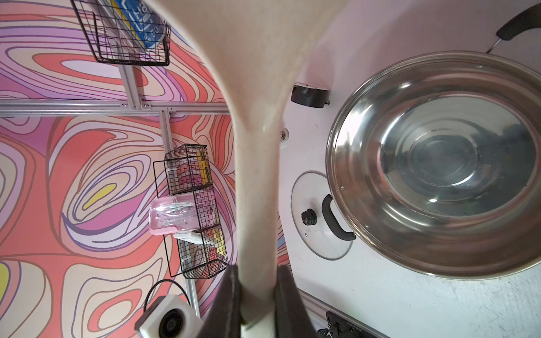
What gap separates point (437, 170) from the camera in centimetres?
32.0

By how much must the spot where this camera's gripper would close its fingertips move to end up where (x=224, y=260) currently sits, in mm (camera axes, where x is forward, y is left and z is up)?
(501, 117, -218)

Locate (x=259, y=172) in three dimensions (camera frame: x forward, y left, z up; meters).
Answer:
(0.071, 0.001, -0.001)

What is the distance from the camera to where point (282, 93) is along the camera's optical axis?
0.07 metres

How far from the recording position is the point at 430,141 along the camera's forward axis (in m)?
0.32

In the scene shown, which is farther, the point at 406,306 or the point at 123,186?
the point at 123,186

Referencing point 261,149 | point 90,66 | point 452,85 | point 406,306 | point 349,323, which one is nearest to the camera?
point 261,149

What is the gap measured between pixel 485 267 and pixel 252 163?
294mm

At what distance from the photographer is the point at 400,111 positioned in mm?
340

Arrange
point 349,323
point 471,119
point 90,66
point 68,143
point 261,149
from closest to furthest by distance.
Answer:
point 261,149 < point 471,119 < point 90,66 < point 349,323 < point 68,143

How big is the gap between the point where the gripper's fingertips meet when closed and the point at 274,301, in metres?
0.02

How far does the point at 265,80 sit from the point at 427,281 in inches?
19.03

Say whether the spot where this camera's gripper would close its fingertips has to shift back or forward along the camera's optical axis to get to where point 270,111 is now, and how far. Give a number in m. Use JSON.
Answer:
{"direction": "back", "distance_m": 0.029}

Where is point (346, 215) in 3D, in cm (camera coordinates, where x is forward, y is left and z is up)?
(35.4, -15.9, -8.2)

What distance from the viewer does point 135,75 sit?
54.3 cm

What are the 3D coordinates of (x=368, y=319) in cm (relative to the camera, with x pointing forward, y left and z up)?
(47.8, -27.1, -35.6)

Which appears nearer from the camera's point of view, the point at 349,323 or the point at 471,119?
the point at 471,119

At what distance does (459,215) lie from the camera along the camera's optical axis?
301 millimetres

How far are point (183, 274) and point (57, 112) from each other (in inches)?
22.59

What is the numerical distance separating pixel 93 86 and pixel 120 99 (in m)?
0.08

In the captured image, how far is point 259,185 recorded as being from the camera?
0.238 ft

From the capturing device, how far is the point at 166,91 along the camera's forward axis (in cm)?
64.5

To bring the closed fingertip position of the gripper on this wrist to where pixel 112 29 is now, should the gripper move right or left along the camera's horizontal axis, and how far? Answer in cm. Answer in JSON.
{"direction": "left", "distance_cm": 17.9}

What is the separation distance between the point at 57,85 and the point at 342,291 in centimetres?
94.1

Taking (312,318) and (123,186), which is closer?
(123,186)

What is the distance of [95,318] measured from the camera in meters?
0.51

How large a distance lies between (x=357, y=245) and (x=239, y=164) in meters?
0.51
